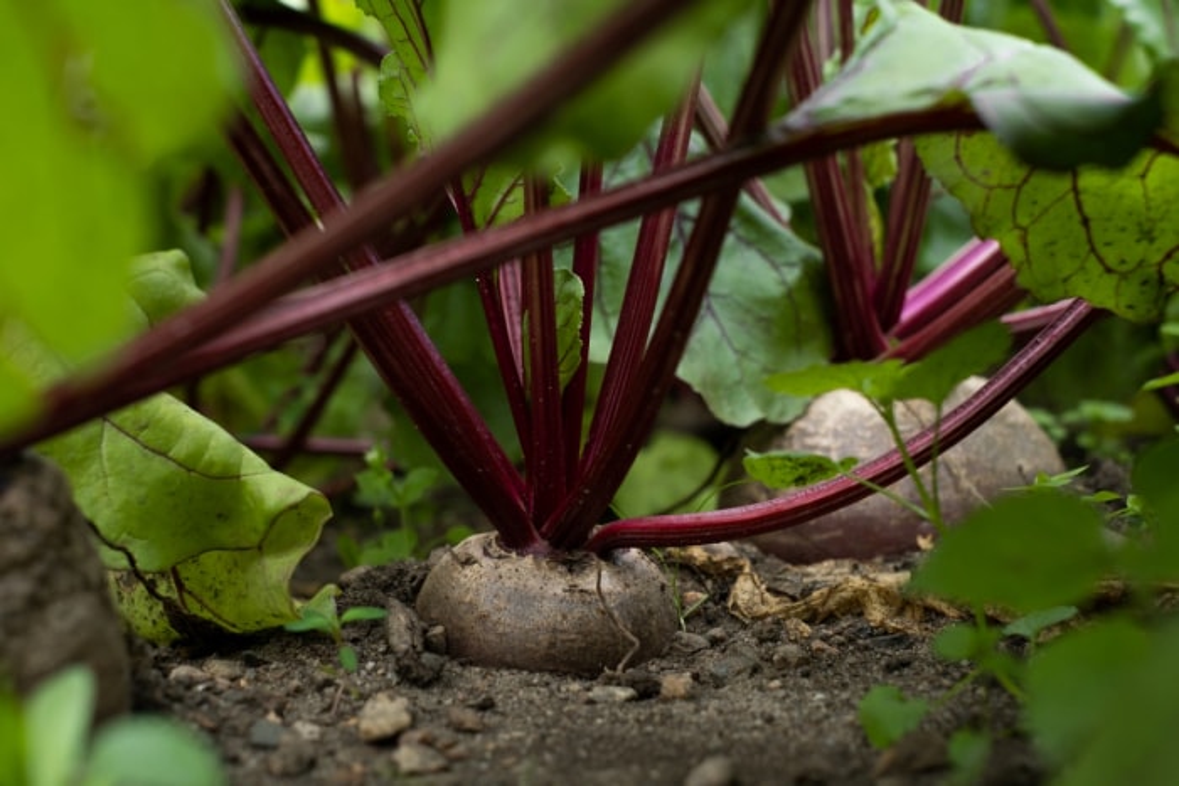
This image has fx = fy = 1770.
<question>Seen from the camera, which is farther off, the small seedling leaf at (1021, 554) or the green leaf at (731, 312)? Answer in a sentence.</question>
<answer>Between the small seedling leaf at (1021, 554) and the green leaf at (731, 312), the one lying at greater depth is the green leaf.</answer>
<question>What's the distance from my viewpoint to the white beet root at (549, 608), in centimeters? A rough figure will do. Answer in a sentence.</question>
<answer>Measured from the camera, the white beet root at (549, 608) is 49 cm away.</answer>
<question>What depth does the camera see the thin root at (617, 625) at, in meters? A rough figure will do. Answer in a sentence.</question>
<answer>From the lens, the thin root at (617, 625) is about 0.49 m away.</answer>
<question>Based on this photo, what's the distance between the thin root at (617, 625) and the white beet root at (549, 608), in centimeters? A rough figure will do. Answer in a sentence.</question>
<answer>Measured point to point, the thin root at (617, 625) and the white beet root at (549, 608) are 2 cm apart.</answer>
